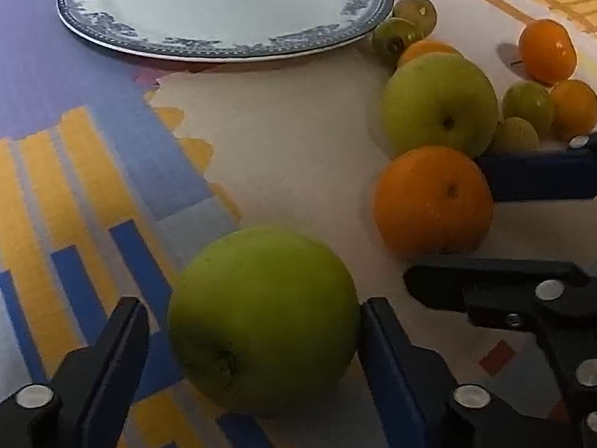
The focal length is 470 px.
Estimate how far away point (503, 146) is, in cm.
17.8
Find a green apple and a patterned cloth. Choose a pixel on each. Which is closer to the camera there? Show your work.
Green apple: at (264, 318), depth: about 9.7 cm
Patterned cloth: at (44, 158), depth: about 18.7 cm
Depths: 9.7 < 18.7
Closer: green apple
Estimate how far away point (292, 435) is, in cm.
11.9
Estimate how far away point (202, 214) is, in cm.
17.1
